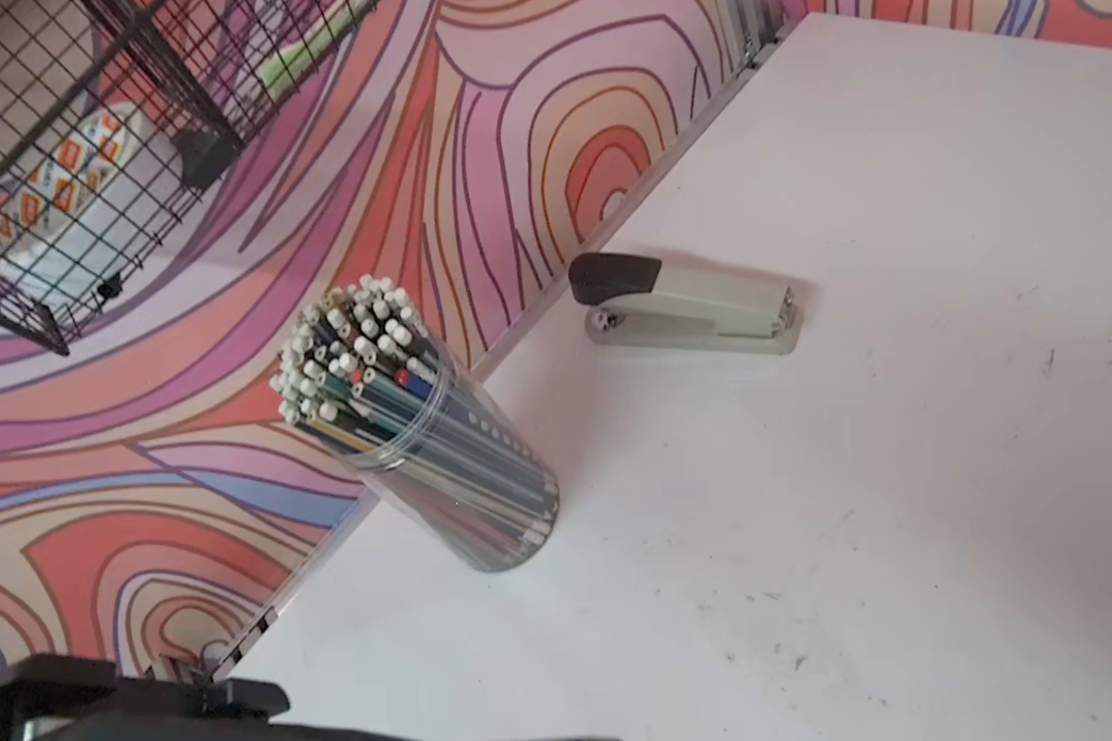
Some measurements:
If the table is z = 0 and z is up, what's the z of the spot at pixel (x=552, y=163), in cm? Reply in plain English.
Measured up from the table, the spot at pixel (x=552, y=163) is at 3.6 centimeters.
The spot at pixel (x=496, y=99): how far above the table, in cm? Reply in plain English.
Relative to the table, the height of the spot at pixel (x=496, y=99) is 10.9 centimeters.
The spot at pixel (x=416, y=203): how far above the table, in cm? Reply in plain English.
The spot at pixel (x=416, y=203) is 9.9 centimeters above the table.
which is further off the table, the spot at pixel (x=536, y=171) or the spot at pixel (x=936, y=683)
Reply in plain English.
Of the spot at pixel (x=536, y=171) and the spot at pixel (x=936, y=683), the spot at pixel (x=536, y=171) is higher.
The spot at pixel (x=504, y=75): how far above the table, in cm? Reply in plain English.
Measured up from the table, the spot at pixel (x=504, y=75) is at 11.7 centimeters.
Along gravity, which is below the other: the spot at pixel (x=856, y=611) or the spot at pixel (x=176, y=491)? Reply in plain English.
The one that's lower is the spot at pixel (x=856, y=611).
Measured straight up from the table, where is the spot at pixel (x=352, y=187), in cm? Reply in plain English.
The spot at pixel (x=352, y=187) is 14.3 centimeters above the table.
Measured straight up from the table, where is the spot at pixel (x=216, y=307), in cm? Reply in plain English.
Measured up from the table, the spot at pixel (x=216, y=307) is at 15.4 centimeters.
